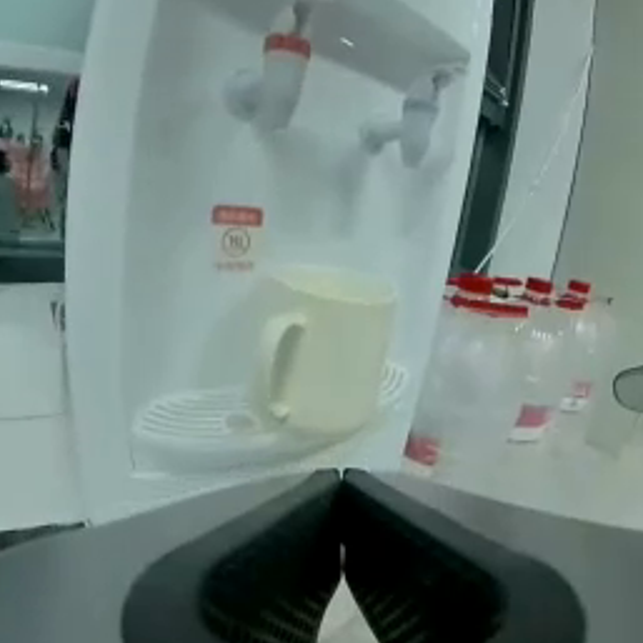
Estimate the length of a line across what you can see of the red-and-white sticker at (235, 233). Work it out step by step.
Real size: about 4.1 cm
Opposite edges: (233, 269), (238, 207)
Apparent size = sqrt((238 - 233)^2 + (269 - 207)^2) = 62 px
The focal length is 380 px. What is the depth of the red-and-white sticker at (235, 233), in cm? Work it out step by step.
Depth = focal length * real size / apparent size = 380 * 4.1 / 62 = 25.1 cm
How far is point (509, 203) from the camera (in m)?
1.317
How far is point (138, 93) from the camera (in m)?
0.157
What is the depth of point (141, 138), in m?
0.182
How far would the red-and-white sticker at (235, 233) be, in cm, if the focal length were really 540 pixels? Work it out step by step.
Depth = focal length * real size / apparent size = 540 * 4.1 / 62 = 35.7 cm
